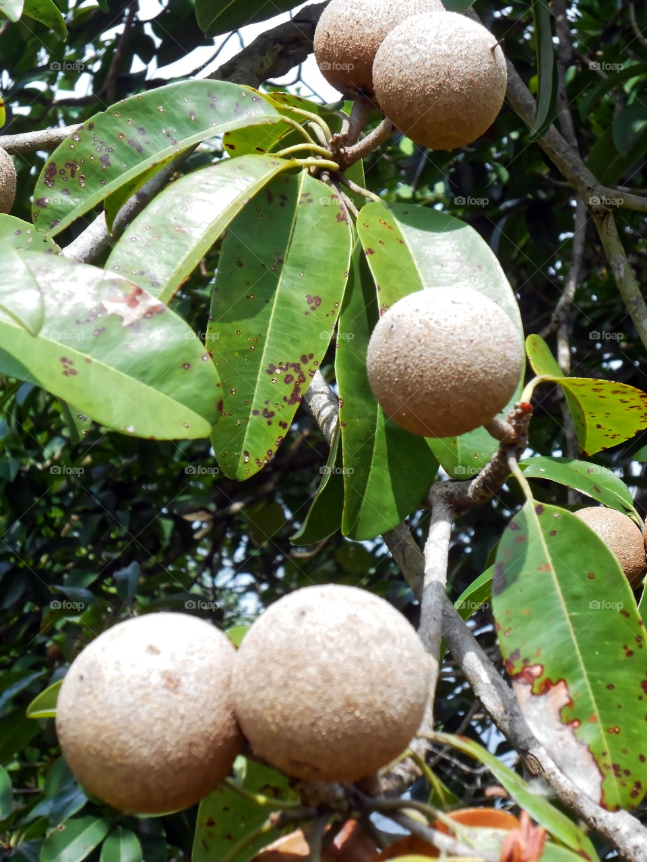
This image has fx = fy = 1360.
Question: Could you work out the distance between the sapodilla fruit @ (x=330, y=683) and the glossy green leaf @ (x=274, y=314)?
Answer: My estimate is 8 inches.

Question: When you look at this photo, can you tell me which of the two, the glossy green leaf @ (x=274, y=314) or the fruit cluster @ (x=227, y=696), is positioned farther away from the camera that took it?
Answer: The glossy green leaf is further away.

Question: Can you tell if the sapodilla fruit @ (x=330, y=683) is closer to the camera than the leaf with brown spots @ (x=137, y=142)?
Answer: Yes

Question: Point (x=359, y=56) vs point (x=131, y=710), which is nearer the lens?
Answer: It's point (x=131, y=710).

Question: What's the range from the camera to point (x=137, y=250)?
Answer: Estimated at 20 inches.

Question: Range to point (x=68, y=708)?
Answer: Approximately 16 inches.

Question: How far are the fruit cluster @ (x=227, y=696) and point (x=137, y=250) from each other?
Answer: Just about 7 inches.

